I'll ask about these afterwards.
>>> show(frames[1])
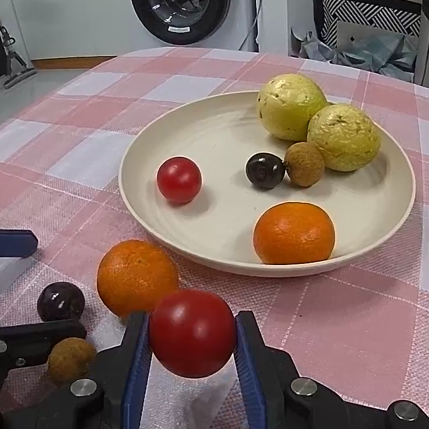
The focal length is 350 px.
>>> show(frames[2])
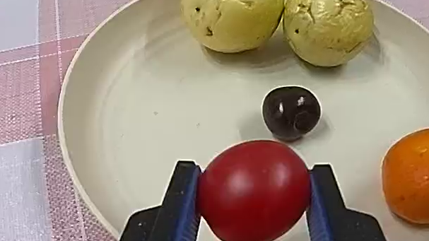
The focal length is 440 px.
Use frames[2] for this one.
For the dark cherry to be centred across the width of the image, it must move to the left.
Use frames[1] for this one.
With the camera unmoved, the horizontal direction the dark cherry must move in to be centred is right.
